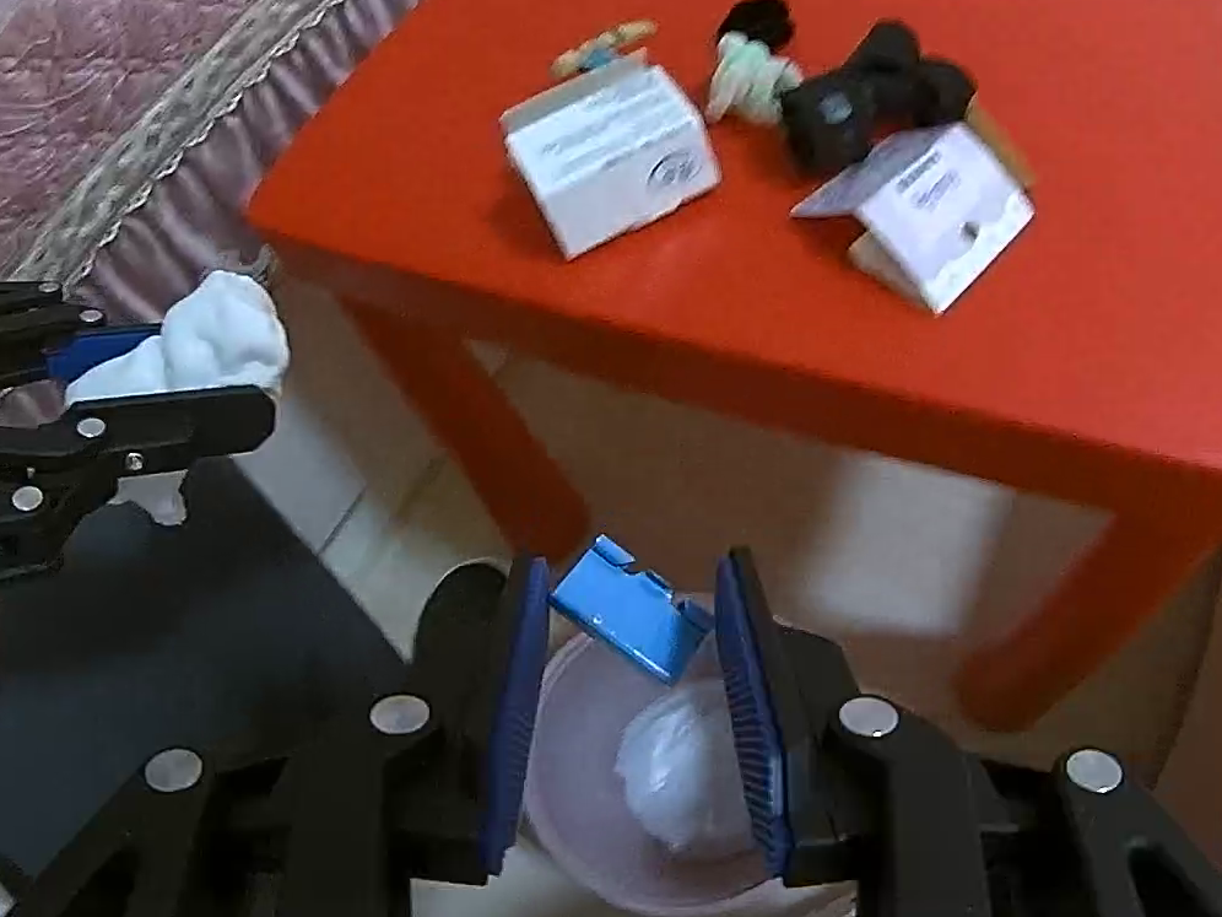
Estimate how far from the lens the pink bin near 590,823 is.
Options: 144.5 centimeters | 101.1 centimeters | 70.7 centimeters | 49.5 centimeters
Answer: 49.5 centimeters
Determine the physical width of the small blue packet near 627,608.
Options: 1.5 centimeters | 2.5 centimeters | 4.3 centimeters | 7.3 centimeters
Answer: 1.5 centimeters
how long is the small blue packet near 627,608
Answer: 2.5 centimeters
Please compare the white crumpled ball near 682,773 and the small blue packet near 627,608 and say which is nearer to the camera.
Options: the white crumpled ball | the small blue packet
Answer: the small blue packet
